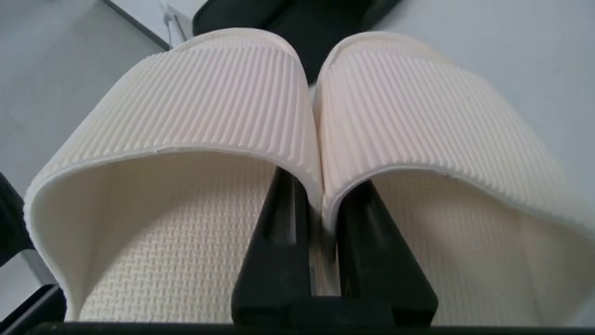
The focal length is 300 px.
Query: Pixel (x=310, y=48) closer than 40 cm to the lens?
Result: yes
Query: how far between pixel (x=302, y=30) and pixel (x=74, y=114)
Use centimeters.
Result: 139.6 cm
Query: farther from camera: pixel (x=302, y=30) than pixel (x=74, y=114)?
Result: no
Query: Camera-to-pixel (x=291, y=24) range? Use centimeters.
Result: 34.6 cm
